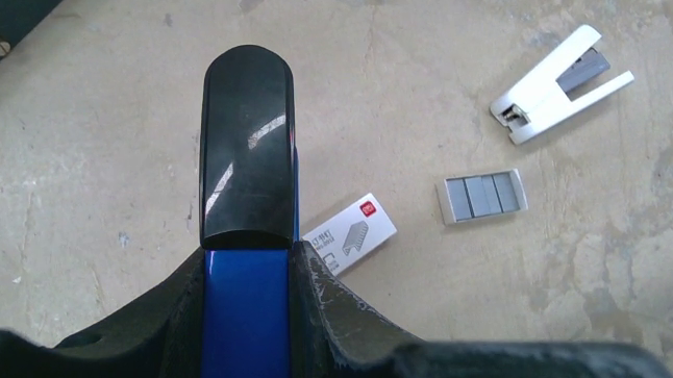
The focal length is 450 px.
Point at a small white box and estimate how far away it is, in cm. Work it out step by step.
Pixel: (351, 233)
Edges: (336, 213), (364, 256)
Span in the image = √((364 - 336)² + (256 - 213)²) = 51 px
Actual span ≈ 3.1 cm
Depth = focal length · actual span / span in the image = 450 · 3.1 / 51 = 27.4 cm
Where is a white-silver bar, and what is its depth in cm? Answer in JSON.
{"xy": [564, 87], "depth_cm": 31.7}
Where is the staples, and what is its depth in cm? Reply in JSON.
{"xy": [480, 197], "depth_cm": 29.9}
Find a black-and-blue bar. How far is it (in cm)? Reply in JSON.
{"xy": [247, 144], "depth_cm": 12.6}
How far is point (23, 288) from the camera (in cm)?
26.1
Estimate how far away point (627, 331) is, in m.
0.301
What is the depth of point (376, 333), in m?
0.074
